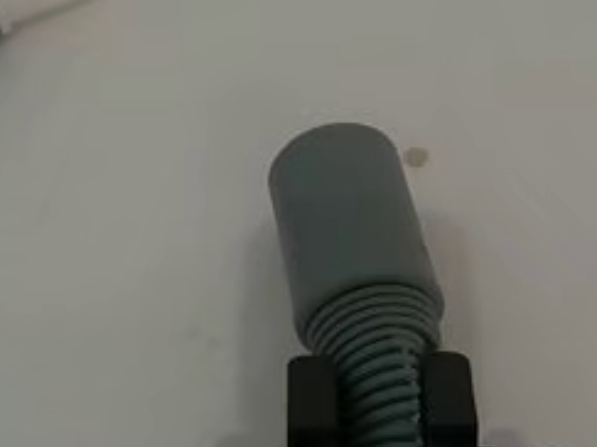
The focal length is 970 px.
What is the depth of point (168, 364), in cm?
18.0
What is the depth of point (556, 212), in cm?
19.2
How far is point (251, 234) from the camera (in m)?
0.194
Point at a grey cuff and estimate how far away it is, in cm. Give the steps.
Pixel: (352, 229)
Opposite edges: (280, 247), (416, 212)
Apparent size = sqrt((416 - 280)^2 + (247 - 212)^2) = 140 px
Real size: about 2.6 cm
Depth = focal length * real size / apparent size = 970 * 2.6 / 140 = 18.0 cm
